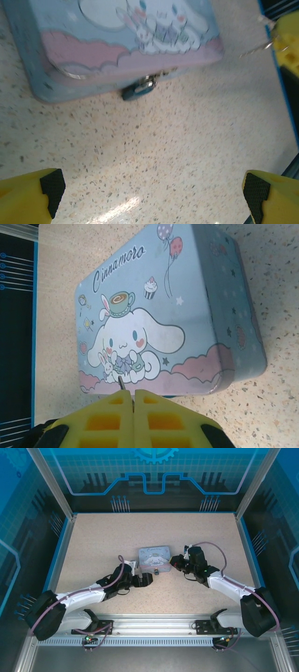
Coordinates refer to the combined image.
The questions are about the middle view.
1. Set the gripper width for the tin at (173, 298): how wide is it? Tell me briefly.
12.8 centimeters
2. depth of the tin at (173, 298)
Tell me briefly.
It's roughly 14.2 centimeters from the lens.
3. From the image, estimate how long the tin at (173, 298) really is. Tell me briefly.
Roughly 18.3 centimeters.
